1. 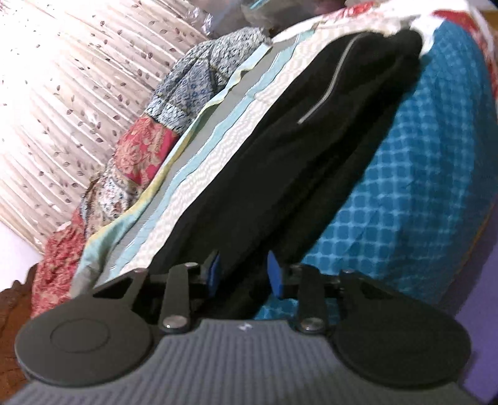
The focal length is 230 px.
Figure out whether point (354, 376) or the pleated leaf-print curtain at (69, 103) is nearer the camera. point (354, 376)
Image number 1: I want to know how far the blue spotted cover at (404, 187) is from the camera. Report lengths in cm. about 13.3 centimeters
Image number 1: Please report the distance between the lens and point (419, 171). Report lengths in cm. about 12.8 centimeters
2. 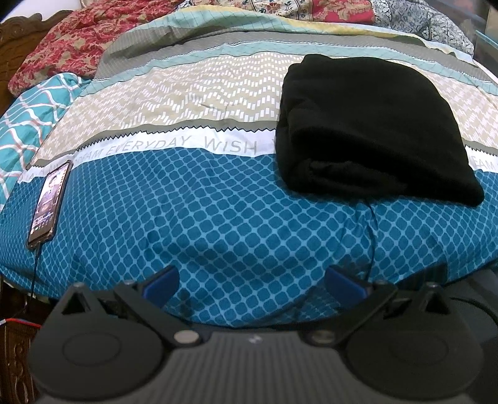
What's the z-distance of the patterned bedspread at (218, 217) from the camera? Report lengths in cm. about 19.3 centimeters
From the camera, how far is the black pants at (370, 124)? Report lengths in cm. about 17.3 centimeters
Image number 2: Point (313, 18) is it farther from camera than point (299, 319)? yes
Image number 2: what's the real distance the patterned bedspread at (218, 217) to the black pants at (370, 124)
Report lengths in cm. about 15.5 centimeters
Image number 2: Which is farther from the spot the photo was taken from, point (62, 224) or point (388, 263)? point (62, 224)
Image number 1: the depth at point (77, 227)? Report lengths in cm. about 102.2 centimeters
